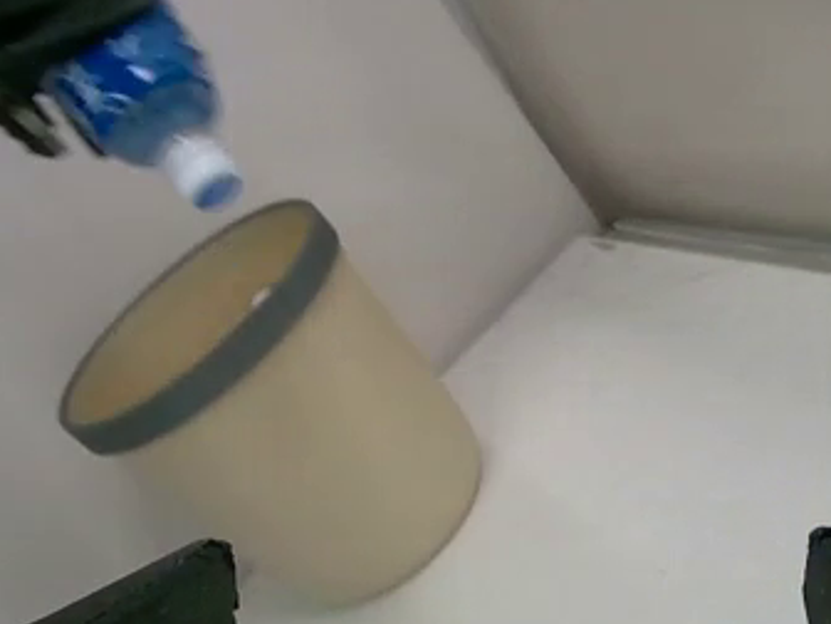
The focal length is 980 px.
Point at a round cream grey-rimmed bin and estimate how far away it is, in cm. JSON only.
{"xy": [255, 385], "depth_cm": 63.6}
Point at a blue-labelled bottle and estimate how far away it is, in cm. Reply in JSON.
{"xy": [139, 92], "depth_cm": 47.3}
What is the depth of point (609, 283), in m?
0.917
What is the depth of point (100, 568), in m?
0.896
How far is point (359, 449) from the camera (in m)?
0.700
